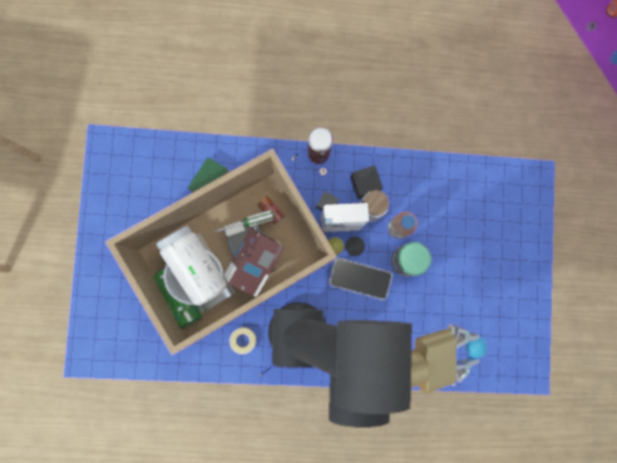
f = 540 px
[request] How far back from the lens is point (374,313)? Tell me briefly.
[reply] Somewhere near 1.27 metres.
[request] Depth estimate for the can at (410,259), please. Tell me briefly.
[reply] Estimated at 1.17 metres.
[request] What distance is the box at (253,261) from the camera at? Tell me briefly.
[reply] I'd say 1.11 metres.
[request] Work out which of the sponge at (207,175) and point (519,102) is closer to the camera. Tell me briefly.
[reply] Closer: the sponge at (207,175)
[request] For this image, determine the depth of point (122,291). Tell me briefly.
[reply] Maybe 1.26 metres.
